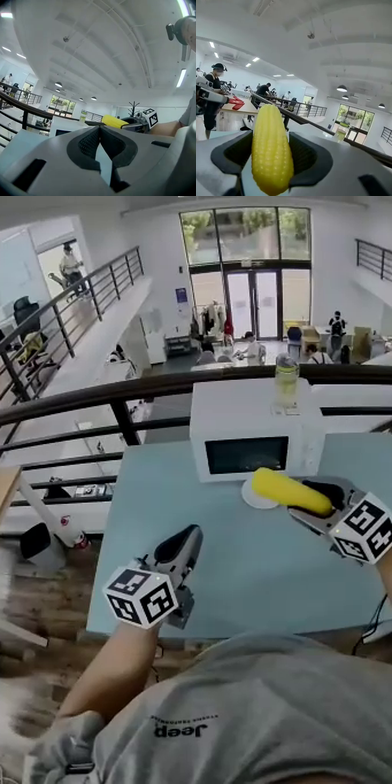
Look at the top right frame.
How far back from the lens is the spot at pixel (232, 39)? Tell me briefly.
1.12 m, roughly.
I want the one farther from the camera, the spot at pixel (287, 39) or the spot at pixel (250, 45). Tell me briefly.
The spot at pixel (287, 39), I'd say.
please estimate depth for the spot at pixel (298, 47)
Answer in a sentence.
The camera is 2.74 m from the spot at pixel (298, 47).
Estimate the camera's range to the spot at pixel (229, 125). Tell me briefly.
Maybe 1.42 m.
